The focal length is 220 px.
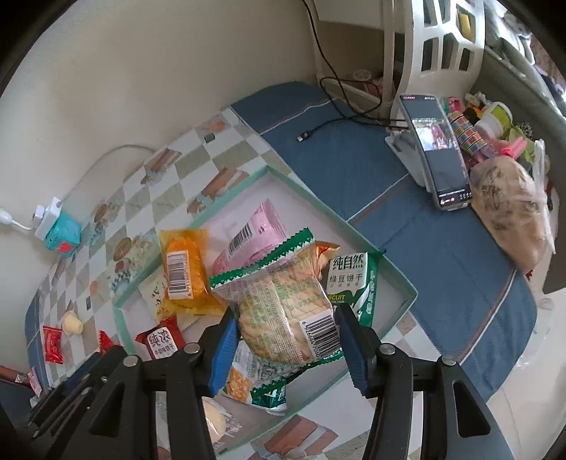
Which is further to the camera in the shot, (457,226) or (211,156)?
(211,156)

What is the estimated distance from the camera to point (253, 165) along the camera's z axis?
301mm

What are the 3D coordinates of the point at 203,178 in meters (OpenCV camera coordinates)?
(-0.131, -0.111, 0.311)

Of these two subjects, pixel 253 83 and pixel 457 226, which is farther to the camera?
pixel 253 83

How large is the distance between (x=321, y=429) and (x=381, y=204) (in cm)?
25.9

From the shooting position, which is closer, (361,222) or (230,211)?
(361,222)

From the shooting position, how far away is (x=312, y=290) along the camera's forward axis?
0.113 m

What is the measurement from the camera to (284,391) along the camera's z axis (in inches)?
6.88

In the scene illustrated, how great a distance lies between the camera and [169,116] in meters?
0.348

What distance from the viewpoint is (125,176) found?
371mm

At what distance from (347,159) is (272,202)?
125 millimetres

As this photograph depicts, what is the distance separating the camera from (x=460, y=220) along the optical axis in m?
0.216

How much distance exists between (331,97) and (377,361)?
452mm

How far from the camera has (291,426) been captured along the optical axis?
16.3 cm

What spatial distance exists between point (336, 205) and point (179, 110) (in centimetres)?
38.8

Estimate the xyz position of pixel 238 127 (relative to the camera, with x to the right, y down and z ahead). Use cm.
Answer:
(-8.9, -22.6, 35.1)

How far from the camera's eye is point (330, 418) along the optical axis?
160 mm

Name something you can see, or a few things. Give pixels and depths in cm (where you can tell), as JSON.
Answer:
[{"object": "clear green-edged cracker packet", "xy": [283, 311]}, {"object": "pink barcode pouch", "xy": [253, 235], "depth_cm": 18.5}]
